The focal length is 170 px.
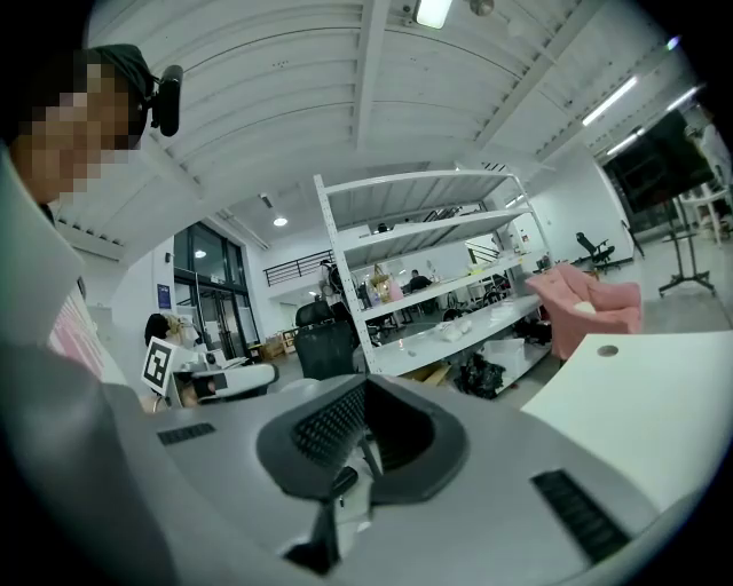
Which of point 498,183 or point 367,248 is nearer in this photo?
point 367,248

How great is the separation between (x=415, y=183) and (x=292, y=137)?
135.8 centimetres

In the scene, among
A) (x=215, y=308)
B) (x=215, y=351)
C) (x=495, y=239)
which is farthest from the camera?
(x=215, y=308)

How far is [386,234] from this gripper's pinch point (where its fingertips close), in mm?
993

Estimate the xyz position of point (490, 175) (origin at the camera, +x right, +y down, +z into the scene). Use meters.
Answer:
(1.160, -1.037, 1.229)

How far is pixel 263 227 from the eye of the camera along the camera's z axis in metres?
5.881

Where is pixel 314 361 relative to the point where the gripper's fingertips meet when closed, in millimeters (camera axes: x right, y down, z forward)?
(-414, 550, 1178)

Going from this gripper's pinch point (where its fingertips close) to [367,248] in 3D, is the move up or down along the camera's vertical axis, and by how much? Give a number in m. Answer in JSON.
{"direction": "up", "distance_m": 0.317}

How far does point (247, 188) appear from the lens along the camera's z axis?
1.543 m

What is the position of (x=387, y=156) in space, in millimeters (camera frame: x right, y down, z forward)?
(253, -1570, 1769)

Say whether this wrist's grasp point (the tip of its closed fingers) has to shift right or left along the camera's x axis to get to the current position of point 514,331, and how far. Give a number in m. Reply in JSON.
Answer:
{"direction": "right", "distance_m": 1.676}

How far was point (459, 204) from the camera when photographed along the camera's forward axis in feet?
5.947

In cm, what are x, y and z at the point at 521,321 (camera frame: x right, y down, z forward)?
(171.6, 38.5, 149.9)

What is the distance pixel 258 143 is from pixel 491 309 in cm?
285.2

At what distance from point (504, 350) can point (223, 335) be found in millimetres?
5674

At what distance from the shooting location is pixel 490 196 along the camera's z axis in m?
1.680

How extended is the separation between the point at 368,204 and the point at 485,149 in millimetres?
2368

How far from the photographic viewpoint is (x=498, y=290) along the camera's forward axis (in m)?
2.004

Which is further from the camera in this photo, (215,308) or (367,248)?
(215,308)

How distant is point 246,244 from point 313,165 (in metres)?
5.799

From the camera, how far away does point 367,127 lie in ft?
4.394

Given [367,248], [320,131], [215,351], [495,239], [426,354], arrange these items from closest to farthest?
[426,354] < [367,248] < [320,131] < [495,239] < [215,351]

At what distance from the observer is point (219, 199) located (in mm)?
1472

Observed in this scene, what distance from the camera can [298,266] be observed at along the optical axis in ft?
23.326

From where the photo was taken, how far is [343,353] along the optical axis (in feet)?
4.171

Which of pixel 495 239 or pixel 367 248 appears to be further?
pixel 495 239

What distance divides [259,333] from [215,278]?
2.533 metres
